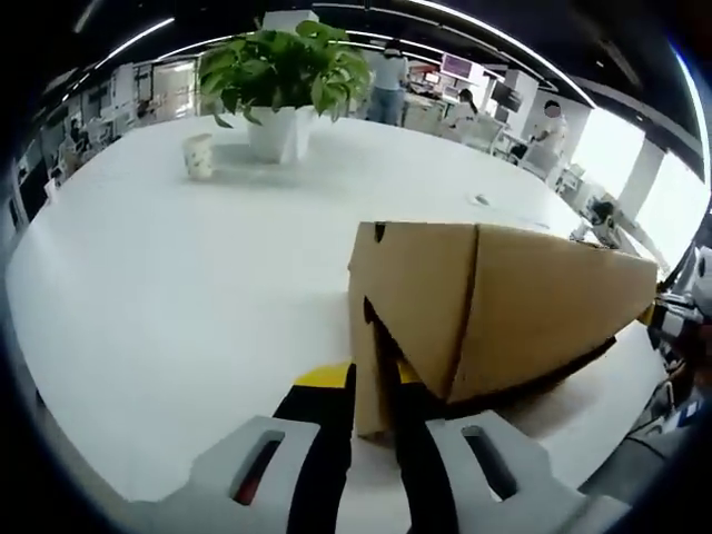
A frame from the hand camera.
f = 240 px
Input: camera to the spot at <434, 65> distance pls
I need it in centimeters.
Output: 423.7 centimeters
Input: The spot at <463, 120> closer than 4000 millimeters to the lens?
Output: Yes
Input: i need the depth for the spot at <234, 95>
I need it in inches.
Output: 12.0 inches
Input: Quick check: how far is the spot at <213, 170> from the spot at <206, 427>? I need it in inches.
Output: 18.5 inches
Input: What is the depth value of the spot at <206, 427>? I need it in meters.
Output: 0.121 meters
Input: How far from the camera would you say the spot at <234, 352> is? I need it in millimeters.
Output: 178 millimeters
